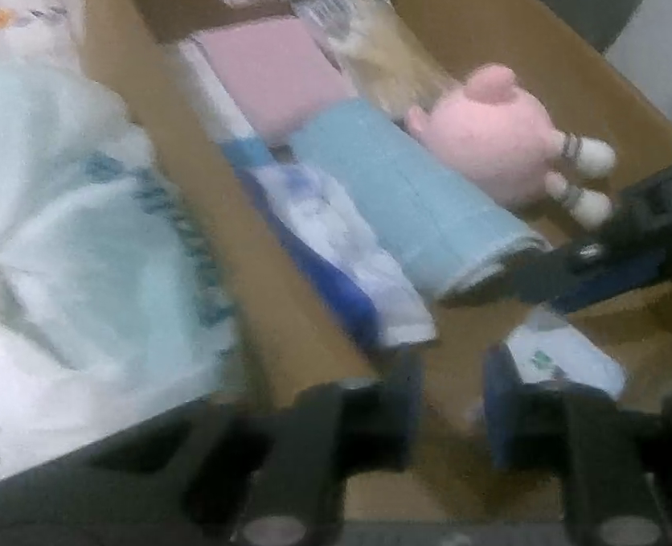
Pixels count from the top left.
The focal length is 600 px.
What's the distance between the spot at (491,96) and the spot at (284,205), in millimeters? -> 138 millimeters
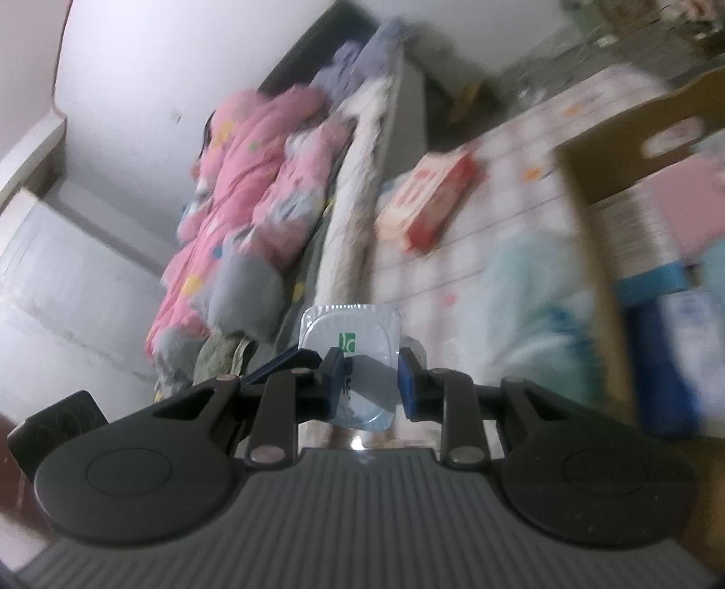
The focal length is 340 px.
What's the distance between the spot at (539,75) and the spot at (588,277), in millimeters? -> 1543 millimeters
